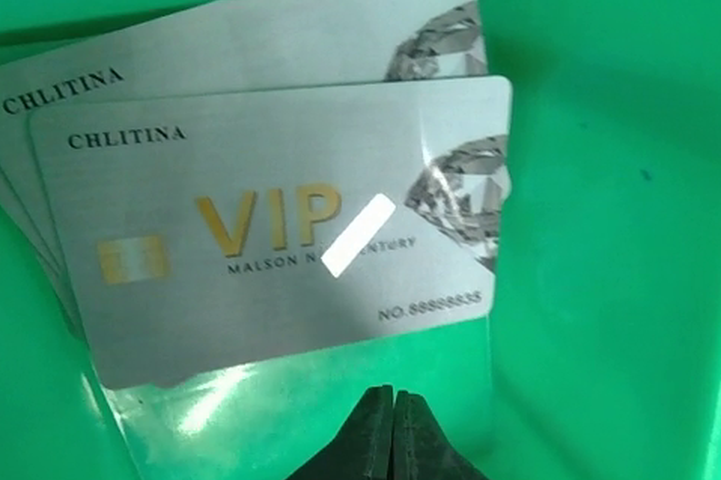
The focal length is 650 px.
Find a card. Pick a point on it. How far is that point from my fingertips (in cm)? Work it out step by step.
Where the fingertips would meet: at (388, 404), depth: about 14.9 cm
Card: at (276, 215), depth: about 11.8 cm
Ahead = object depth - fingertip depth = 11.8 - 14.9 = -3.1 cm
Right of the fingertips: about -2.0 cm
Down from the fingertips: about -3.8 cm
Straight-line distance = sqrt(ahead^2 + right^2 + down^2) = sqrt((-3.1)^2 + (-2.0)^2 + (-3.8)^2) = 5.3 cm
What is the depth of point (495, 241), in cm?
14.0
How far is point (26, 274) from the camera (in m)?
0.11
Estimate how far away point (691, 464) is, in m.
0.12
